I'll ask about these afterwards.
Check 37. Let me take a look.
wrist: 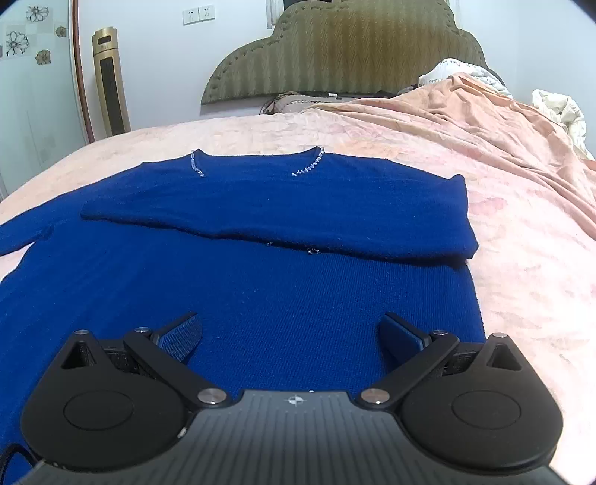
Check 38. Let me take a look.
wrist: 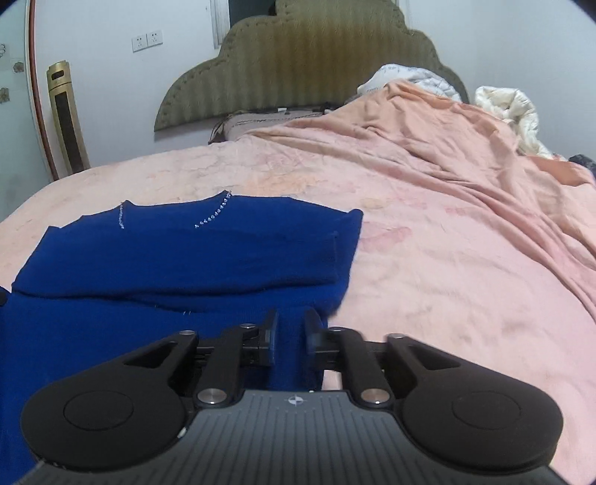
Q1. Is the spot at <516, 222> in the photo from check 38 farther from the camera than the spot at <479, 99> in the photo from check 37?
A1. nope

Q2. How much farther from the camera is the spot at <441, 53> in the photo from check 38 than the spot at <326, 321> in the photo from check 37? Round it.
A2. 122 cm

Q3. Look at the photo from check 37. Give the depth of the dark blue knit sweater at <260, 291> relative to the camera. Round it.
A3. around 16 cm

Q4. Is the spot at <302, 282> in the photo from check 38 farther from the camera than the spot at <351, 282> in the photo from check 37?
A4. yep

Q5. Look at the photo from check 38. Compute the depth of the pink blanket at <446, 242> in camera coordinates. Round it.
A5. around 26 cm

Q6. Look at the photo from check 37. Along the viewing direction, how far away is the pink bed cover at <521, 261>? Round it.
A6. around 17 cm

